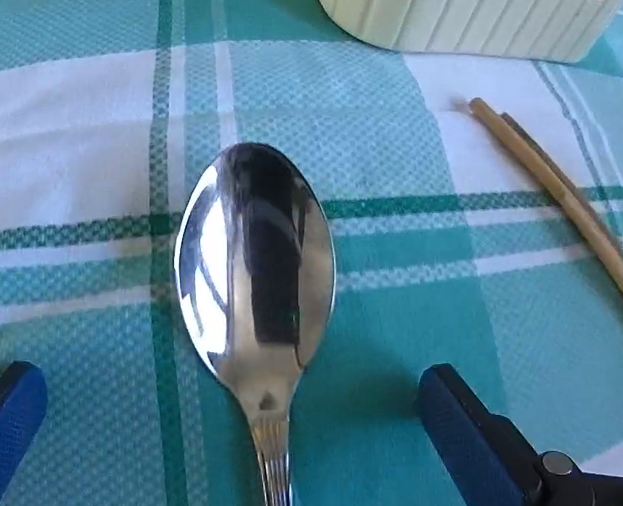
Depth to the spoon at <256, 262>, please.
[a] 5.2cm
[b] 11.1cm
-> b
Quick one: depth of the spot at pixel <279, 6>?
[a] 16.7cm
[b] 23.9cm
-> a
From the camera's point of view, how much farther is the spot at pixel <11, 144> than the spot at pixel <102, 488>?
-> 2.8cm.
